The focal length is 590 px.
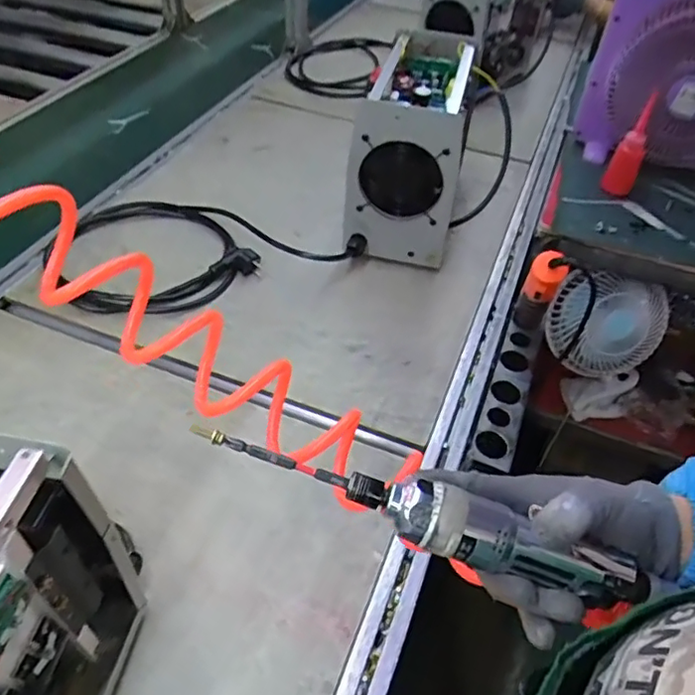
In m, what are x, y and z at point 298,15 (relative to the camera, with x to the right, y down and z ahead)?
(-0.120, -0.809, 1.437)

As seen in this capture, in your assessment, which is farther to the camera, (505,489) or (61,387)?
(61,387)

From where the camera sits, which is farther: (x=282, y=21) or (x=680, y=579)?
(x=282, y=21)

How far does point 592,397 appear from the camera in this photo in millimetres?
1166

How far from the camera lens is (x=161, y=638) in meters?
0.513

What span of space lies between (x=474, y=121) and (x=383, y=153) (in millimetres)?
476

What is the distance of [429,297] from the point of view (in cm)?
86.6

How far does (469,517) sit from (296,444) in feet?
1.137

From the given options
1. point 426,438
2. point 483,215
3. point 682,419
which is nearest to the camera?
point 426,438

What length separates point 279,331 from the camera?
2.534ft

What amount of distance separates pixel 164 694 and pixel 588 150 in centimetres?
104.0

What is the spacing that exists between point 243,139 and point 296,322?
0.525 metres

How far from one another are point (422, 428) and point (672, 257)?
497mm

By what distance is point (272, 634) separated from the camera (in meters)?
0.519

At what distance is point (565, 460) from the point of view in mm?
1190

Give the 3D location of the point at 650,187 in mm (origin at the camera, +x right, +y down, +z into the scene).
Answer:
(497, -263, 967)

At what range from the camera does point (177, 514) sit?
0.606 metres

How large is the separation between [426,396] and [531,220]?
0.435 m

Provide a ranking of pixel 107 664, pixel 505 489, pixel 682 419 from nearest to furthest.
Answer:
pixel 505 489, pixel 107 664, pixel 682 419

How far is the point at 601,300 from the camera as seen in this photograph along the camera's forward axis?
99.7 cm

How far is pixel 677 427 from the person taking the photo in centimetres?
114.7

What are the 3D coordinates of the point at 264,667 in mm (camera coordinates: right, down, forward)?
(-70, 272, 501)

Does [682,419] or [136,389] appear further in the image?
[682,419]
